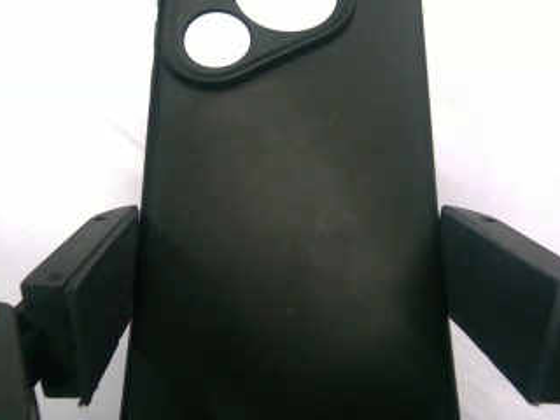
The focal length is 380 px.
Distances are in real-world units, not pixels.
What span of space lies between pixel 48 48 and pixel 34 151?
2.75 inches

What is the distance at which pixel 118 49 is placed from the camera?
0.208 metres

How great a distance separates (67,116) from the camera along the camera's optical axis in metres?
0.192

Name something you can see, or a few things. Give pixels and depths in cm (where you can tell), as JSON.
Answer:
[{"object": "round cutout", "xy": [219, 42]}, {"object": "case", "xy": [287, 230], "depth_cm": 8.5}]

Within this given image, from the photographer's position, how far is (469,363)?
0.147 metres

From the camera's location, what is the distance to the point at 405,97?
0.318 ft

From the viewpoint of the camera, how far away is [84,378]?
0.193 ft

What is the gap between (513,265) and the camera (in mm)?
68

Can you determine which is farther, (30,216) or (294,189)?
(30,216)

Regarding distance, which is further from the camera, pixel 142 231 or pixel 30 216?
pixel 30 216

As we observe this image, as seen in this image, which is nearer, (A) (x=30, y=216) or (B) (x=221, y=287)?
(B) (x=221, y=287)

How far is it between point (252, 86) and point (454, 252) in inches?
2.36

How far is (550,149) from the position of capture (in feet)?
0.593

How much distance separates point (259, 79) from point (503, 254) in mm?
65

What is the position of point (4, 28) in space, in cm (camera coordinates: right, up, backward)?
(-16.7, 11.0, -21.6)

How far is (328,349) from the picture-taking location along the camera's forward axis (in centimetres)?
8.0

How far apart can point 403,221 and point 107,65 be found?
0.619 ft

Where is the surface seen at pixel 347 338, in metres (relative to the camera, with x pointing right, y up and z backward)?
(0.014, -0.027, -0.080)
